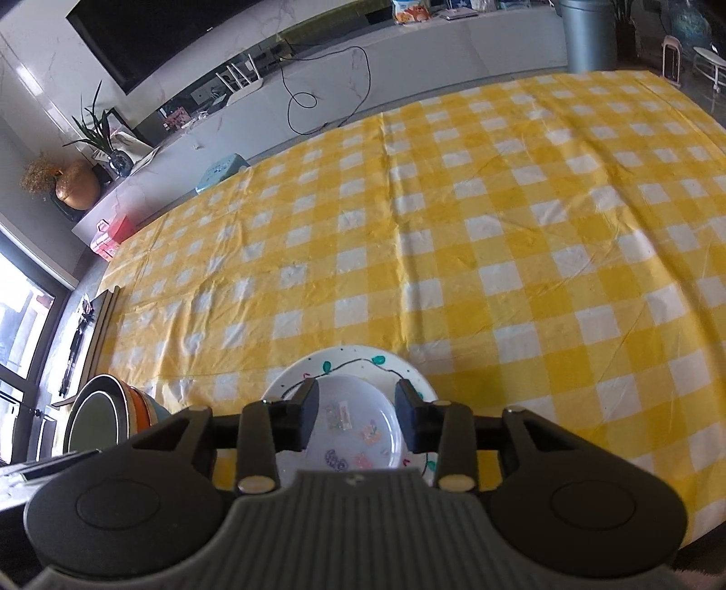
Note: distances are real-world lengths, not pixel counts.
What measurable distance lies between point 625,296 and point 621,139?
22.2cm

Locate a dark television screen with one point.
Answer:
(159, 31)

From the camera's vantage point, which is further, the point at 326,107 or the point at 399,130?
the point at 326,107

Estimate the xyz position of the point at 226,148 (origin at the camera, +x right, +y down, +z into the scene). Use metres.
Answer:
(-0.640, -0.771, 1.453)

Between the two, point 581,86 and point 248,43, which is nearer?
point 581,86

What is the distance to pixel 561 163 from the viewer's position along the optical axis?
0.280 meters

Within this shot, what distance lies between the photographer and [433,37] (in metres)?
1.049

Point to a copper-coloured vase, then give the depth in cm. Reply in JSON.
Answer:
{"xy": [76, 188], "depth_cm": 150.3}

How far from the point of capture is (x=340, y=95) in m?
1.282

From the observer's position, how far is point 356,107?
4.364 ft

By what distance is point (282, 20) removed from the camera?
44.74 inches

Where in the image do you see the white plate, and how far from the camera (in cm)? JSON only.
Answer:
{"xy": [358, 364], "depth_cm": 23.6}

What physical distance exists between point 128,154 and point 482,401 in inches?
84.03

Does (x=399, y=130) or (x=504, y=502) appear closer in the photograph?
(x=504, y=502)

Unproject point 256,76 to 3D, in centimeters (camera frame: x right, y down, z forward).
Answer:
(-48.4, -109.5, 130.5)

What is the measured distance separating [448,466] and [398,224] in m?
0.276

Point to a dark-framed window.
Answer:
[23, 327]

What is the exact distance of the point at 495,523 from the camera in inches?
1.74

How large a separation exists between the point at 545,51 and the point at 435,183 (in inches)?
56.72

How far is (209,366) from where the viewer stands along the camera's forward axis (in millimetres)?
317

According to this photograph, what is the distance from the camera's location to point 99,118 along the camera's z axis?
4.294ft
